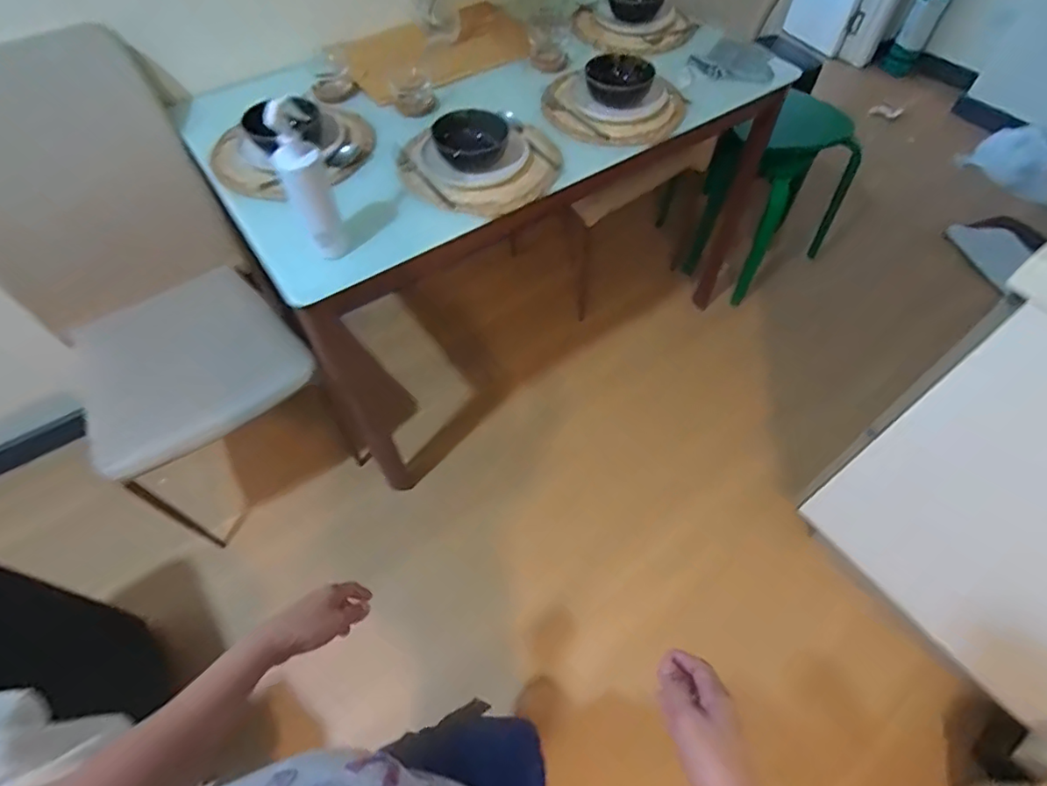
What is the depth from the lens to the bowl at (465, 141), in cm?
94.3
